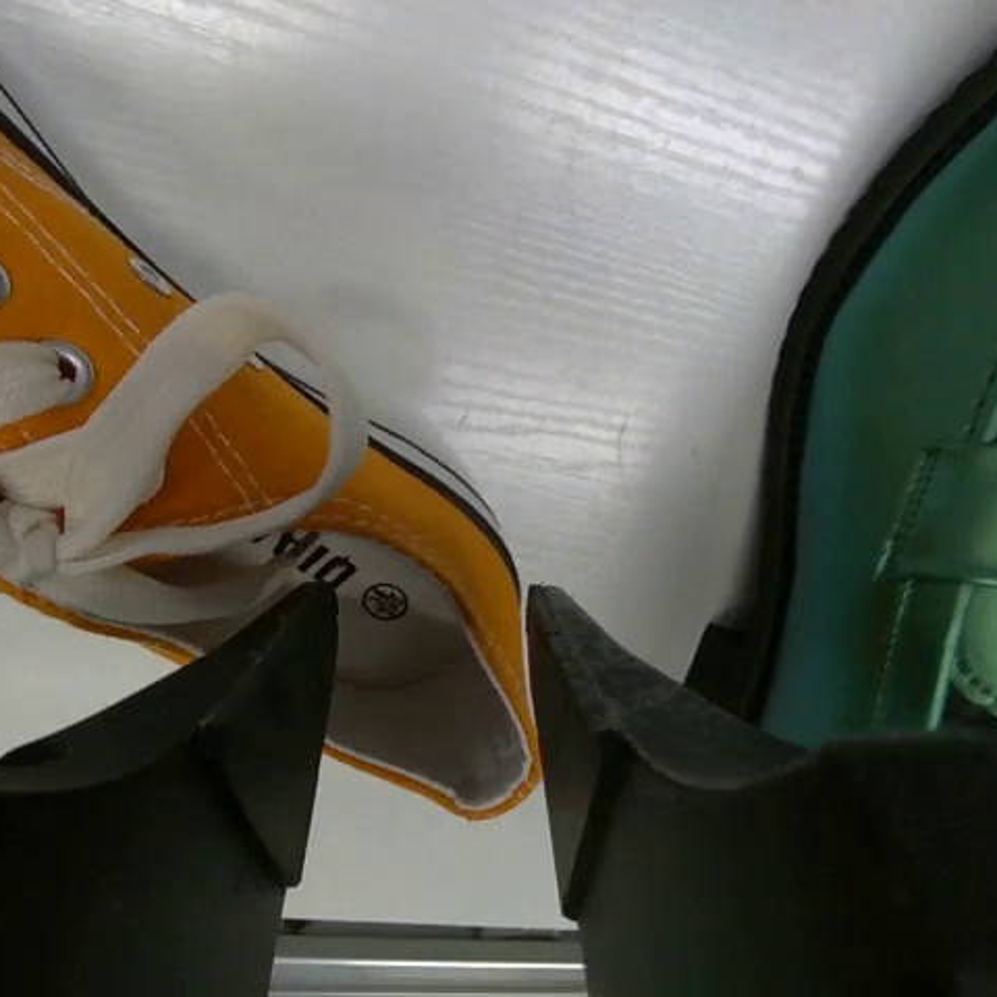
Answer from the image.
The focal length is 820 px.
If the arm was aimed at the orange sneaker at (28,424) but stopped at the dark green leather-look loafer at (941,555), on which side of its target did it miss, left or right? Return JSON.
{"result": "right"}
Would it be a mistake to describe the orange sneaker at (28,424) as being to the left of the dark green leather-look loafer at (941,555) in this photo? Return JSON.
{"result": "no"}
